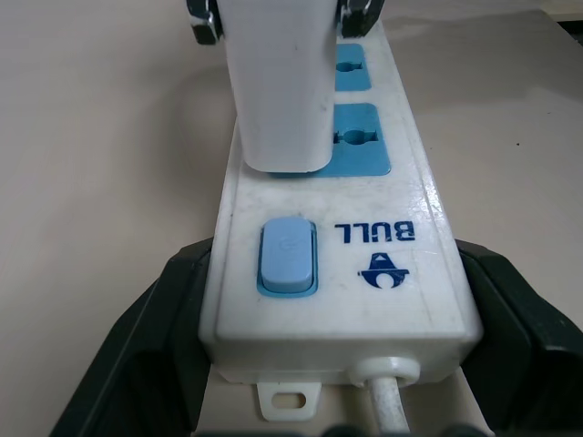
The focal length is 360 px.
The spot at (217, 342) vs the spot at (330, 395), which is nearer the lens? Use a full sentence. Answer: Looking at the spot at (217, 342) and the spot at (330, 395), what sits nearer the lens is the spot at (217, 342).
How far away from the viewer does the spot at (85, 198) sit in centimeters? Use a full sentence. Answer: The estimated depth of the spot at (85, 198) from the camera is 14.0 cm.
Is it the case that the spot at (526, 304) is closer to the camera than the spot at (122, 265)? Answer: Yep
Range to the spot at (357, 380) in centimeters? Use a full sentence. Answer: The photo places the spot at (357, 380) at a depth of 7.8 cm.
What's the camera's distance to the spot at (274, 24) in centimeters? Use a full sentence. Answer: In this image, the depth of the spot at (274, 24) is roughly 6.4 cm.
